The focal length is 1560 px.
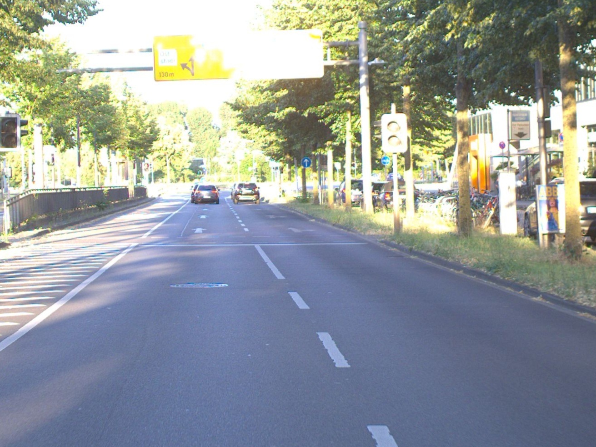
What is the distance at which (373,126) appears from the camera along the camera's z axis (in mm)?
64495

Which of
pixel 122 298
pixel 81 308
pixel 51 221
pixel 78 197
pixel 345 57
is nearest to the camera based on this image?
pixel 81 308

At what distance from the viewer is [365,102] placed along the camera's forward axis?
64247 mm

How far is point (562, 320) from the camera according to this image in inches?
648

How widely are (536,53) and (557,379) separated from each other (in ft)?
64.6

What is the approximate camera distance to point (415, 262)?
2826 centimetres

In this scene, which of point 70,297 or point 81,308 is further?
point 70,297

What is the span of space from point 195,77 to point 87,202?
8211 millimetres

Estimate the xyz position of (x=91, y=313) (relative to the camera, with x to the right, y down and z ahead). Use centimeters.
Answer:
(-234, 102, 1764)

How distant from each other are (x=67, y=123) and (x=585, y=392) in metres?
52.4

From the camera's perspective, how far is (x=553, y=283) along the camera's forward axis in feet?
66.9

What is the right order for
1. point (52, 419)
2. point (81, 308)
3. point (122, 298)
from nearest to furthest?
point (52, 419) < point (81, 308) < point (122, 298)

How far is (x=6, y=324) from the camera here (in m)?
16.4

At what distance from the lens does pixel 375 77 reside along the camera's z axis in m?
63.9

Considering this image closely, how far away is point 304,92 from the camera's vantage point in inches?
2556

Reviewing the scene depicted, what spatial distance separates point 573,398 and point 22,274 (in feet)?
53.1

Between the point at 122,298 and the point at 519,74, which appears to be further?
the point at 519,74

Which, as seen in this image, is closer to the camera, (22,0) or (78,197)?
(22,0)

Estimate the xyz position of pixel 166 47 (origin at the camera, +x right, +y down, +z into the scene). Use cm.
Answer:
(-490, -651, 5795)

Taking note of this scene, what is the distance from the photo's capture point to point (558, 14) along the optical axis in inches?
1053

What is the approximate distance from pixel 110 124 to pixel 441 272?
49.3 meters

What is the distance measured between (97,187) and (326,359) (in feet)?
182

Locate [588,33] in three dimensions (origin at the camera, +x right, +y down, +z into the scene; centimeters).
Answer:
(457, -296, 2464)
